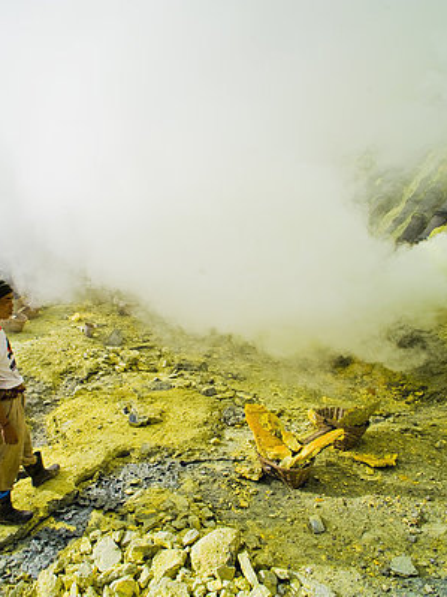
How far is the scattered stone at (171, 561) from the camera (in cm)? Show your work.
Edge pixels: (151, 563), (185, 563)
Physical size ≈ 20.2 cm
Size in pixels = 185 - 151 = 34 px
Focal length ≈ 370 px
Depth = focal length × physical size / size in pixels = 370 × 20.2 / 34 = 219.8 cm
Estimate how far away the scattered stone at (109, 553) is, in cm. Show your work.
Edge pixels: (98, 540), (115, 566)
Physical size ≈ 19.7 cm
Size in pixels = √((115 - 98)² + (566 - 540)²) = 31 px
Depth = focal length × physical size / size in pixels = 370 × 19.7 / 31 = 235.1 cm
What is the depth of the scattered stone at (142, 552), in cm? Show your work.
Edge pixels: (125, 554), (159, 547)
Physical size ≈ 21.6 cm
Size in pixels = √((159 - 125)² + (554 - 547)²) = 35 px
Depth = focal length × physical size / size in pixels = 370 × 21.6 / 35 = 228.3 cm
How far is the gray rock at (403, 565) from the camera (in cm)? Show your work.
Edge pixels: (389, 570), (417, 570)
Physical size ≈ 17.7 cm
Size in pixels = 417 - 389 = 28 px
Depth = focal length × physical size / size in pixels = 370 × 17.7 / 28 = 233.9 cm
